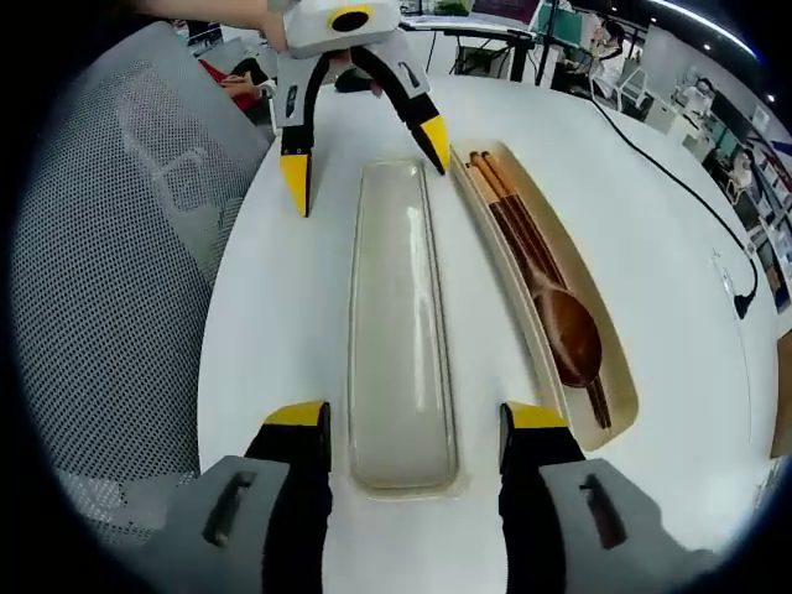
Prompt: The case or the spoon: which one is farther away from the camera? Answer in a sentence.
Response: For the case versus the spoon, the deeper object is the case.

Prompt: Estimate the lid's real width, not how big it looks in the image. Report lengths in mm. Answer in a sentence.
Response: The real width of the lid is roughly 52 mm.

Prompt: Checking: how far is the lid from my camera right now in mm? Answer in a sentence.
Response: Looking through the camera, the lid is about 148 mm away.

